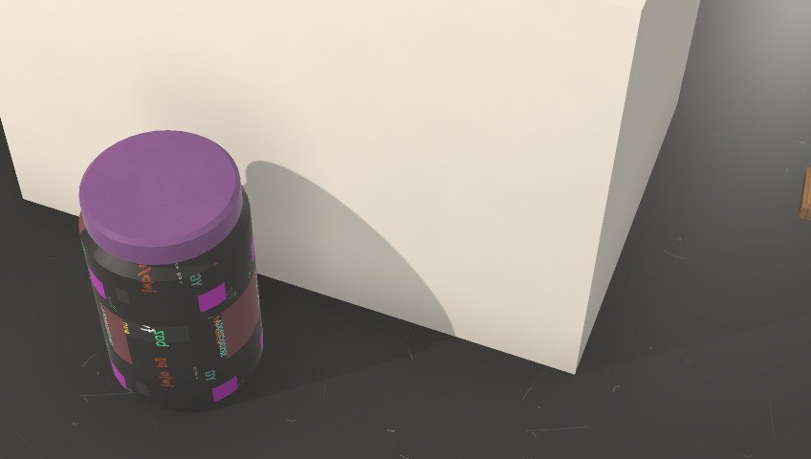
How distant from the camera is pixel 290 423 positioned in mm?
637

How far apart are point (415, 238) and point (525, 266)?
52 millimetres

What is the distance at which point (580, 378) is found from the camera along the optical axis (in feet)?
2.152

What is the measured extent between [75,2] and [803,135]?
0.401 metres

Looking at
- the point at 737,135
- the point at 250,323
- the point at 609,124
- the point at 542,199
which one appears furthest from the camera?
the point at 737,135

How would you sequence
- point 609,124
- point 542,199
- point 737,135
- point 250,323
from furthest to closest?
point 737,135
point 250,323
point 542,199
point 609,124

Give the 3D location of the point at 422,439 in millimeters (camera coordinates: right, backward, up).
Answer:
(8, -632, -95)

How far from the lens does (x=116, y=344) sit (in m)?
0.614

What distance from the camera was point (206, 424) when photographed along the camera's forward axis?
63.5 cm

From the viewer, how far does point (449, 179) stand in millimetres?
593

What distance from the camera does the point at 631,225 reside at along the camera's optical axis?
721mm

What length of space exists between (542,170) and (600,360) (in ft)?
0.438

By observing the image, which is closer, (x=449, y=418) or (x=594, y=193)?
(x=594, y=193)

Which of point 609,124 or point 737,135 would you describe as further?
point 737,135

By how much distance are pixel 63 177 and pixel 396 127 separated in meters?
0.205

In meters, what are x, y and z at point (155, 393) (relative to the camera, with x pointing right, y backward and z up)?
(-0.113, -0.627, -0.074)

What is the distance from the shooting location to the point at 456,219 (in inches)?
23.99

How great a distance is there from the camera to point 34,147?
689 millimetres

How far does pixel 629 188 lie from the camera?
65.1cm

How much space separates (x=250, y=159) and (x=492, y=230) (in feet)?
0.382

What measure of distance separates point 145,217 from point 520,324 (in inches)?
7.31

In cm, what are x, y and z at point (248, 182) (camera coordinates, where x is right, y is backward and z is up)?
(-7.3, -64.5, 2.2)
